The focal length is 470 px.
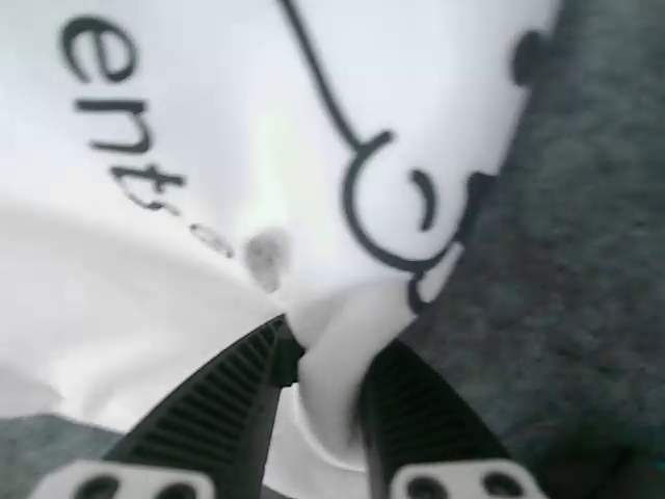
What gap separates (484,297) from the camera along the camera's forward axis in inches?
5.49

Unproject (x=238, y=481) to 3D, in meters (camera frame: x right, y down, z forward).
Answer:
(-0.018, 0.039, 0.079)

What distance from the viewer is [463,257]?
134mm

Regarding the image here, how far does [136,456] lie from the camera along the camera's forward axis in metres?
0.080

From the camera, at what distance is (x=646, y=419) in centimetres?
15.8

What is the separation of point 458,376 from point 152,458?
4.00 inches

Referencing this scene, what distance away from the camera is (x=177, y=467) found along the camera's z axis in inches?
3.11

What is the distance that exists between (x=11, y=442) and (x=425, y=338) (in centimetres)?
16.0

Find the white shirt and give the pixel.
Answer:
(261, 156)

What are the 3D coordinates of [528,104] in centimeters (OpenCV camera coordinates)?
(4.5, -3.5, 11.4)

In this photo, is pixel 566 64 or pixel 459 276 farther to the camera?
pixel 459 276

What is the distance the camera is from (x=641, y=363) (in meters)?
0.148

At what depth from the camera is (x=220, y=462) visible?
8.1cm

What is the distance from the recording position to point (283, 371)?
11.4cm

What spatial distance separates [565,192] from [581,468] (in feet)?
0.297

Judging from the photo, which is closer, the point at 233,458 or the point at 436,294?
the point at 233,458
